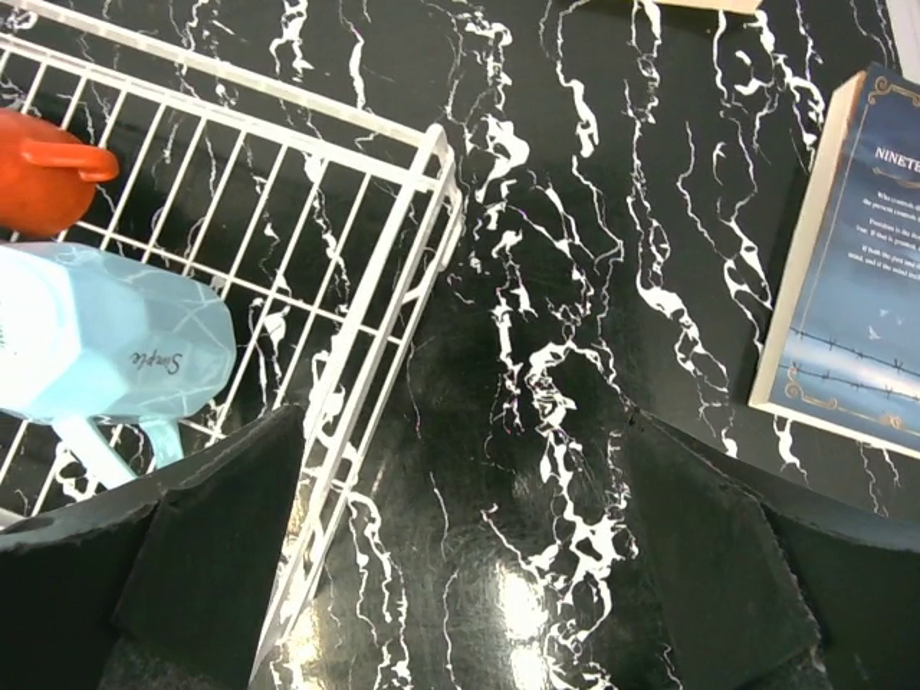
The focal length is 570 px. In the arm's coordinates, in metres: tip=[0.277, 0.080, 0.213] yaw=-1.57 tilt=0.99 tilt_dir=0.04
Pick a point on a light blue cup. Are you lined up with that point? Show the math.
Light blue cup: at (112, 338)
Going straight down, the gripper lands at: (484, 421)
Offset right in the picture: about -0.140 m
Offset up in the picture: about 0.034 m
Picture right, in the arm's axes = (cos(yaw), sin(yaw)) = (cos(-1.57), sin(-1.57)) = (0.001, -1.000)
Picture up, in the arm's axes = (-sin(yaw), cos(yaw)) = (1.000, 0.001)
Move = offset right * picture right + offset up * picture up = -0.140 * (0.001, -1.000) + 0.034 * (1.000, 0.001) = (0.034, 0.140) m
New position = tip + move = (0.277, 0.080) + (0.034, 0.140) = (0.311, 0.220) m
Distance to move = sqrt(0.034^2 + 0.140^2) = 0.144 m
Lined up (within 0.02 m)? 0.144 >= 0.02, so no
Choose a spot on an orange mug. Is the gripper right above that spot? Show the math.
Orange mug: at (49, 171)
Going straight down, the gripper lands at: (484, 421)
Offset right in the picture: about -0.224 m
Offset up in the picture: about 0.133 m
Picture right, in the arm's axes = (cos(yaw), sin(yaw)) = (cos(-1.57), sin(-1.57)) = (0.001, -1.000)
Picture up, in the arm's axes = (-sin(yaw), cos(yaw)) = (1.000, 0.001)
Move = offset right * picture right + offset up * picture up = -0.224 * (0.001, -1.000) + 0.133 * (1.000, 0.001) = (0.133, 0.224) m
New position = tip + move = (0.277, 0.080) + (0.133, 0.224) = (0.410, 0.304) m
Distance to move = sqrt(0.133^2 + 0.224^2) = 0.261 m
Lined up (within 0.02 m)? 0.261 >= 0.02, so no
